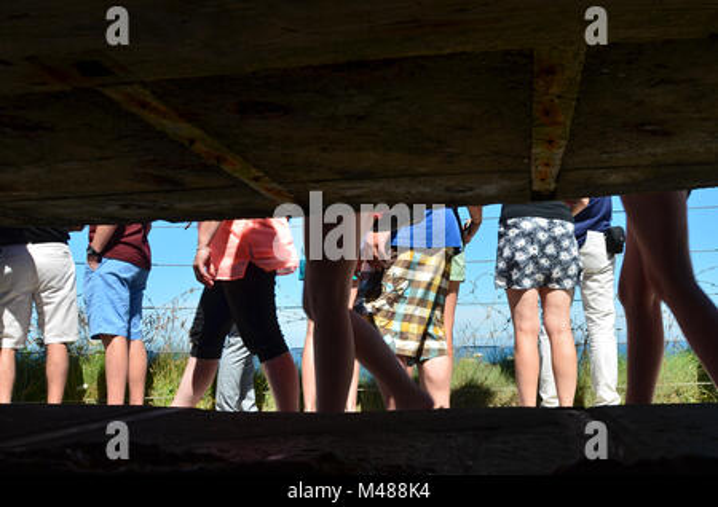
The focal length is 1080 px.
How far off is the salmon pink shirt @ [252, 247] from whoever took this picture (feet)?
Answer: It's about 15.3 feet away.
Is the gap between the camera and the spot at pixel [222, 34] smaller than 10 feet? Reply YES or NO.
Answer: YES
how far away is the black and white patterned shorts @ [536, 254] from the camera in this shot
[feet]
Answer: I'd say 16.2 feet.
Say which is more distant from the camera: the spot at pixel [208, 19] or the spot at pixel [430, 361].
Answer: The farther one is the spot at pixel [430, 361].
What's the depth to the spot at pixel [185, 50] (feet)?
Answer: Depth: 7.7 feet.
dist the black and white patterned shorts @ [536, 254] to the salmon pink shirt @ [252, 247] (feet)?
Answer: It's about 4.3 feet.
